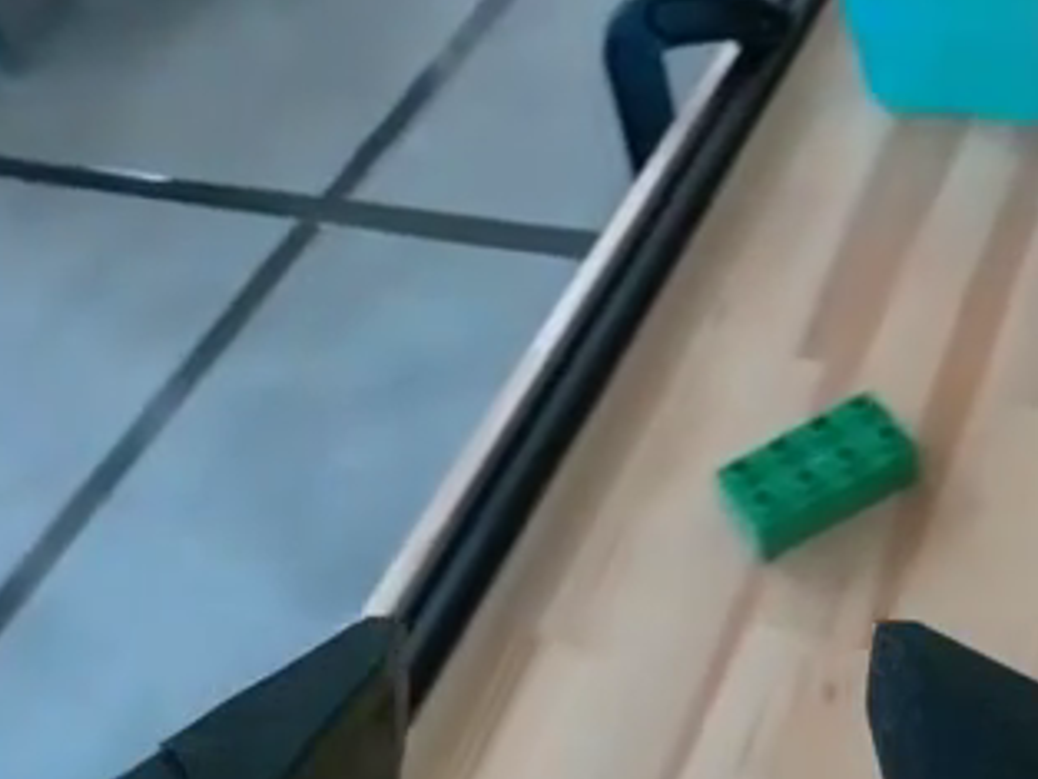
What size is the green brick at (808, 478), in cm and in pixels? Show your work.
Actual size ≈ 6.8 cm
Opposite edges: (733, 519), (906, 427)
Size in the image = sqrt((906 - 733)^2 + (519 - 427)^2) = 196 px
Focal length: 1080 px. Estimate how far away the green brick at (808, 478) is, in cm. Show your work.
Depth = focal length * actual size / size in the image = 1080 * 6.8 / 196 = 37.5 cm
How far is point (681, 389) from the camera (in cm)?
43.8
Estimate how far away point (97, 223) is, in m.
2.546
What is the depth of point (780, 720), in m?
0.343
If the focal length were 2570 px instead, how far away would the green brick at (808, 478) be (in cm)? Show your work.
Depth = focal length * actual size / size in the image = 2570 * 6.8 / 196 = 89.2 cm
